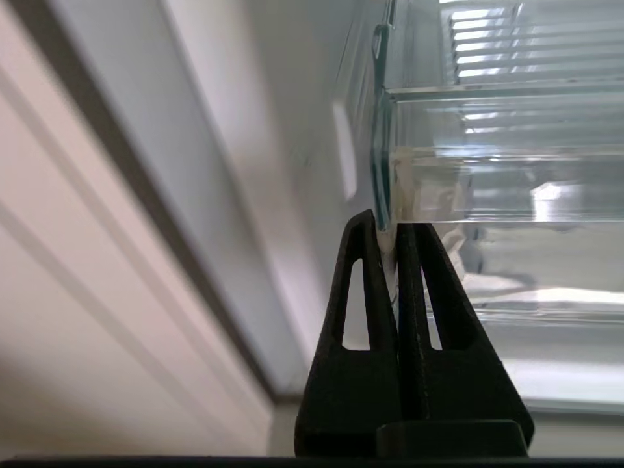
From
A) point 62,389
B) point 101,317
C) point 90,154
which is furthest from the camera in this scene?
point 62,389

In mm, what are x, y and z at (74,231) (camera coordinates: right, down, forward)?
(-107, -1, 202)

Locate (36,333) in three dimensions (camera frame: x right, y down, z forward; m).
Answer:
(-0.182, 0.066, 0.297)

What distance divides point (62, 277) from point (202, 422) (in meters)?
0.22

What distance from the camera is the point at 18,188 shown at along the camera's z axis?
0.606 feet

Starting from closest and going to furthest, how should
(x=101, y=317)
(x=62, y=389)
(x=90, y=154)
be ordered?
(x=90, y=154)
(x=101, y=317)
(x=62, y=389)

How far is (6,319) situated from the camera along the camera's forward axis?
0.29 meters

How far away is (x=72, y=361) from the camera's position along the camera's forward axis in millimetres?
325

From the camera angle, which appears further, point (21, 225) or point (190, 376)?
point (190, 376)

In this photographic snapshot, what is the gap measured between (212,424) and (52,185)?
293mm

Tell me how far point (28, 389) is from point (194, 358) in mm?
193

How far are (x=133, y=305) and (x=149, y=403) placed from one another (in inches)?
6.63

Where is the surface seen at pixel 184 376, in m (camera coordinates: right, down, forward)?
(-0.094, 0.105, 0.323)

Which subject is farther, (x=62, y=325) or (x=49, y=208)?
(x=62, y=325)

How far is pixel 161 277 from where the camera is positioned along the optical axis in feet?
0.74

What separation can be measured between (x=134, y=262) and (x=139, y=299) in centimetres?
3.6

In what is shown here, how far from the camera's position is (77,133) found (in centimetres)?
16.1

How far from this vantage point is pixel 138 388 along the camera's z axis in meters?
0.35

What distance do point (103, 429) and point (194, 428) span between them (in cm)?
10.9

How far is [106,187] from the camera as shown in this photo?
181 millimetres

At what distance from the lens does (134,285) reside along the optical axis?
0.763ft
